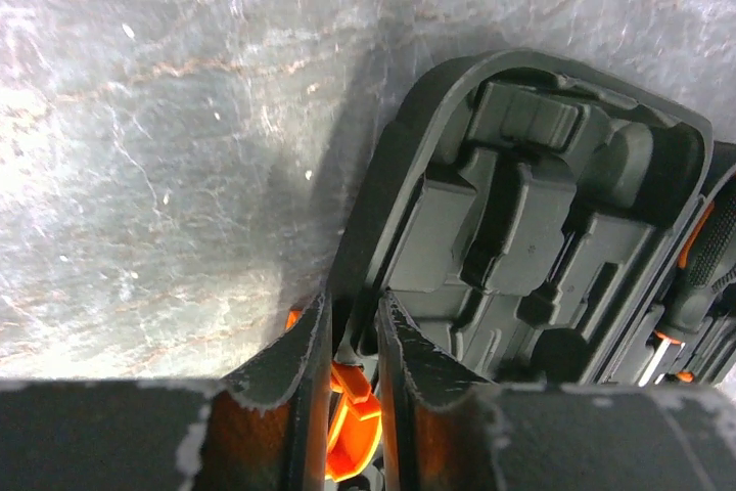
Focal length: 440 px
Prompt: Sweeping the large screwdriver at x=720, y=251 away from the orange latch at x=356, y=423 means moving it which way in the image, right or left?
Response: right

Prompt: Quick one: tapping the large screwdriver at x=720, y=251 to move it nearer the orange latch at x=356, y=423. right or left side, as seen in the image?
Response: right

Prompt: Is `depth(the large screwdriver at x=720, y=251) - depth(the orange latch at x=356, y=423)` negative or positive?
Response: positive

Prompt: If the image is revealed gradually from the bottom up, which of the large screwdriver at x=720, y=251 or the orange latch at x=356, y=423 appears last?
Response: the large screwdriver

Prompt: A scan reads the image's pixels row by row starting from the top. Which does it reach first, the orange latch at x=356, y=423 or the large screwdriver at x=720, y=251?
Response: the large screwdriver

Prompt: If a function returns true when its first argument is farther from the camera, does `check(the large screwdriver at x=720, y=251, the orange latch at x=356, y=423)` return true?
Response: yes

